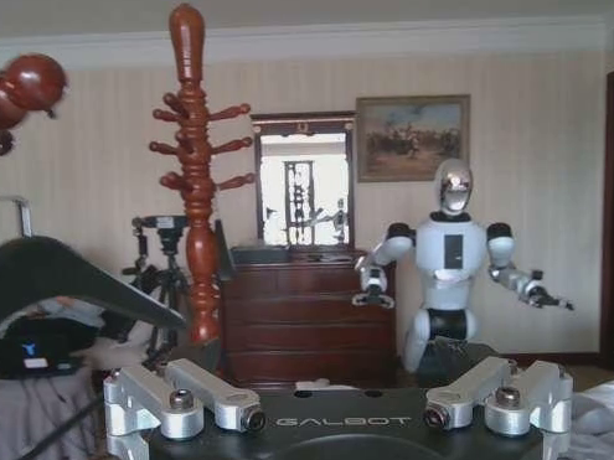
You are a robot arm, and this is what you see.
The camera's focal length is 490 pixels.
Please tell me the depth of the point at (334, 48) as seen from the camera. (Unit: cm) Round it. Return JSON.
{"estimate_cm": 350}
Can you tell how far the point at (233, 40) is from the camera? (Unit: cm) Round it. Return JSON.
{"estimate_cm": 352}
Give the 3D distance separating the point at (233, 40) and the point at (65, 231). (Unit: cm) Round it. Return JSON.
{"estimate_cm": 189}
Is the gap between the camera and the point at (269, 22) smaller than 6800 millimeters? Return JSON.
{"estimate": true}
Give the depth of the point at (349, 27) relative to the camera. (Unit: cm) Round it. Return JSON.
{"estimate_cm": 347}
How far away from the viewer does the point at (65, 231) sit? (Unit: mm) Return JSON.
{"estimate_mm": 3648}
